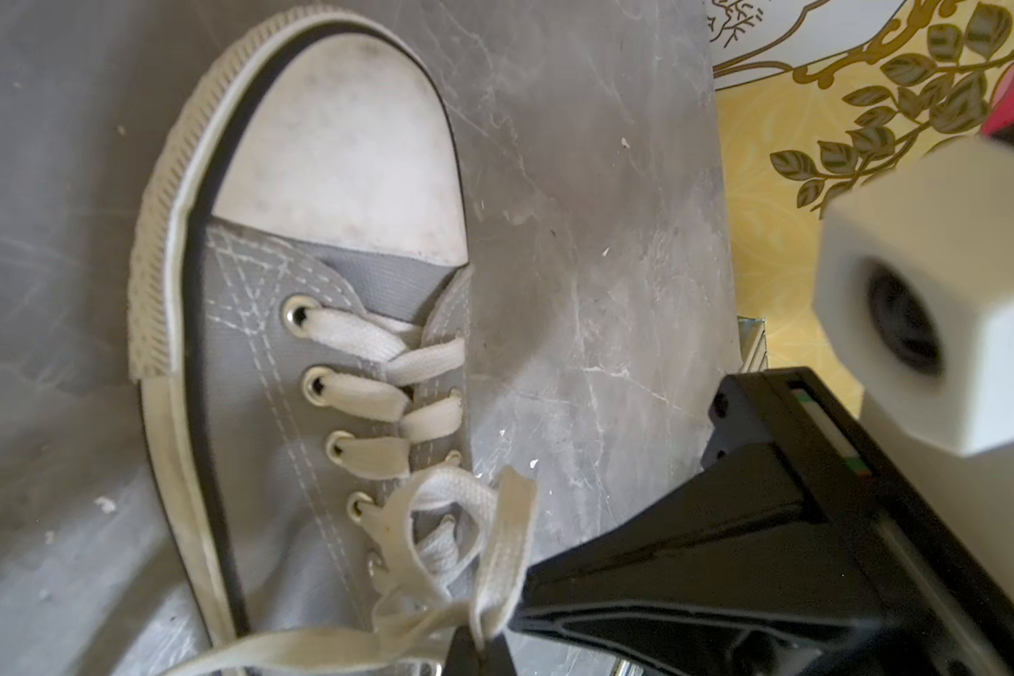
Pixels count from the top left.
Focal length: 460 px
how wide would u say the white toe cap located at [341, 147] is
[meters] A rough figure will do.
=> about 0.05 meters
